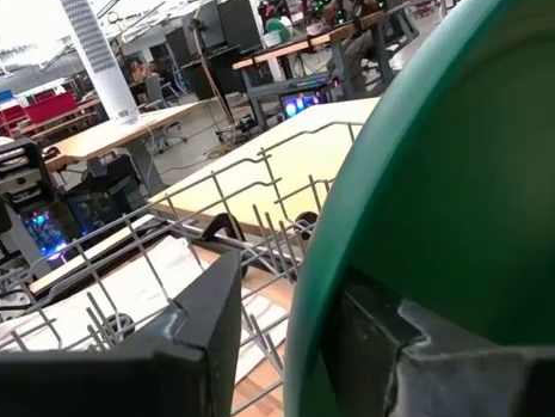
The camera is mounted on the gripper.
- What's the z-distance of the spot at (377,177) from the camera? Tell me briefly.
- Looks like 7.8 cm.
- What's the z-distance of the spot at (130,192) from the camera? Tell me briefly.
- Looks like 267.2 cm.
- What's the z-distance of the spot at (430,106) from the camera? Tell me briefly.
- Looks like 7.7 cm.
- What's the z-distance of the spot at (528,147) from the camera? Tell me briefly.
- Looks like 14.9 cm.
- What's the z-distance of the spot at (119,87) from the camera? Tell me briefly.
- Looks like 203.7 cm.
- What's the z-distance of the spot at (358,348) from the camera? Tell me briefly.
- Looks like 7.5 cm.
